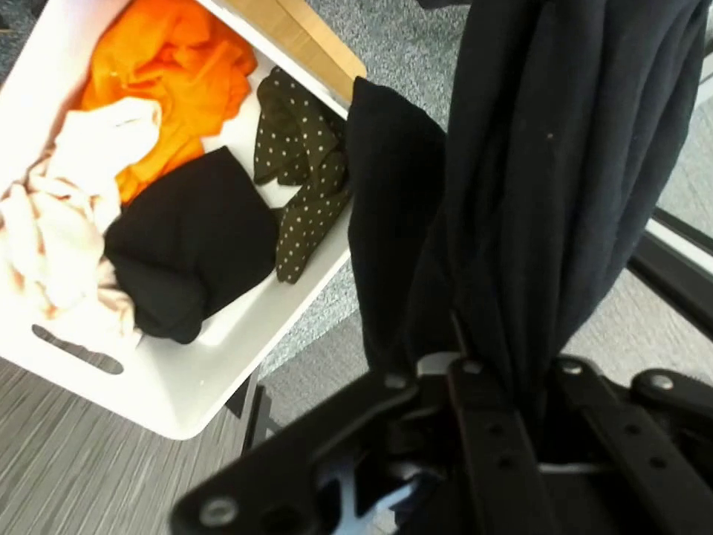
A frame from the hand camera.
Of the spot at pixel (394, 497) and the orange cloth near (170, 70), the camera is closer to the spot at pixel (394, 497).
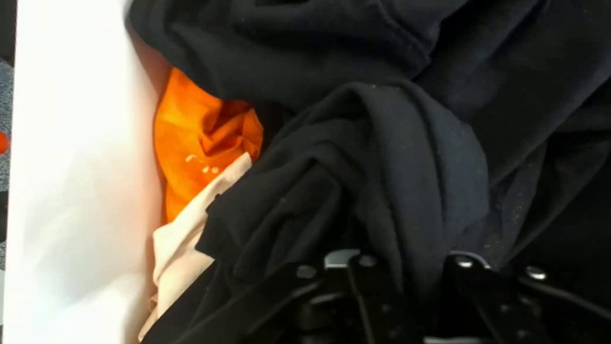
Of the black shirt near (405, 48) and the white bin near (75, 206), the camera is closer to the black shirt.
